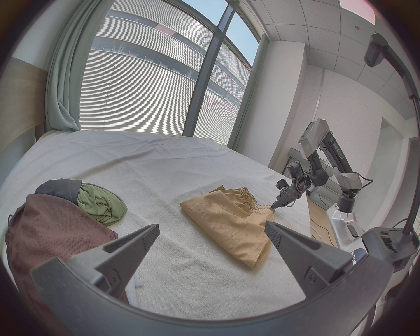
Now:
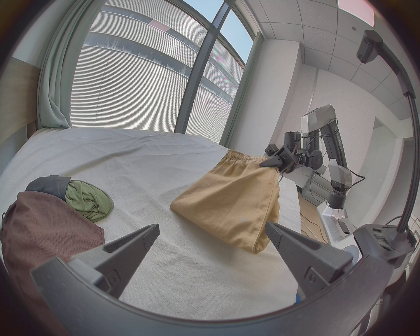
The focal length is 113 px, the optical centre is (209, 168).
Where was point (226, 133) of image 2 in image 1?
[234, 135]
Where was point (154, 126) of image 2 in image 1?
[162, 129]
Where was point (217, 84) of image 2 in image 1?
[223, 87]
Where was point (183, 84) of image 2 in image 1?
[189, 87]
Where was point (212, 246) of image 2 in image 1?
[225, 250]
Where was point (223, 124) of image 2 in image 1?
[230, 127]
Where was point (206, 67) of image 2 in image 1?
[212, 70]
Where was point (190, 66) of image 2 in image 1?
[197, 70]
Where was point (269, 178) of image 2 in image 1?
moved
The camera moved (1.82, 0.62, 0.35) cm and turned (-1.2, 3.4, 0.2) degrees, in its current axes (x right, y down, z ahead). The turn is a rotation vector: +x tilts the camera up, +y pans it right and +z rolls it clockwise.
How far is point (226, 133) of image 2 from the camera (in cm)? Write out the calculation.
Match in image 1: (234, 135)
Lens distortion: small
Without the rotation = (234, 135) rotated by (1.2, -3.4, -0.2) degrees = (227, 133)
Disparity in x = 227 − 226 = 1 px, too small to triangulate
Depth ≈ 209.9 cm
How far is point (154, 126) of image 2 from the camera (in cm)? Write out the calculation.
Match in image 1: (162, 129)
Lens distortion: too large to triangulate
Depth ≈ 123.0 cm
